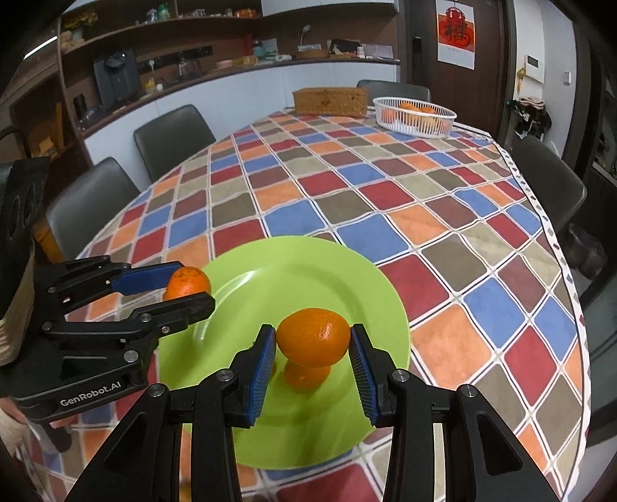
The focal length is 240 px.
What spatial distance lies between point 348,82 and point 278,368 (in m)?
1.87

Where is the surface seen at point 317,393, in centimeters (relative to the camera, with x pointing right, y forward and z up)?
(0.4, 16.1, -9.5)

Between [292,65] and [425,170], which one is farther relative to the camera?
[292,65]

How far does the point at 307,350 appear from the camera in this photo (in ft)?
0.34

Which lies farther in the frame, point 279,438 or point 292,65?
point 292,65

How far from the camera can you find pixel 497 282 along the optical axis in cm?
21.4

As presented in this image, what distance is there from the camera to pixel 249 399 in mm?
68

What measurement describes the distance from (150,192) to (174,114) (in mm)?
675

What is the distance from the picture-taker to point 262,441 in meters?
0.13

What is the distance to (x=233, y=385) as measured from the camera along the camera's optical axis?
0.07m

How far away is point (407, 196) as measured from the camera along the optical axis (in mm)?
331

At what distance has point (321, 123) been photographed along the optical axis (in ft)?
2.06

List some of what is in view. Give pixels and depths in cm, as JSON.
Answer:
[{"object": "smaller orange", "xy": [313, 337], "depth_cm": 10.4}]

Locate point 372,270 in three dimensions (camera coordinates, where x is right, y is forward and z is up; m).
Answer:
(0.056, 0.216, -0.004)

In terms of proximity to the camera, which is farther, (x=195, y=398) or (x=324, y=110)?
(x=324, y=110)

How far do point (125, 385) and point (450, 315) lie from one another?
24.7 cm

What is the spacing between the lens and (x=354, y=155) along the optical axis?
1.438 ft

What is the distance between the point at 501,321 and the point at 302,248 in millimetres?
226
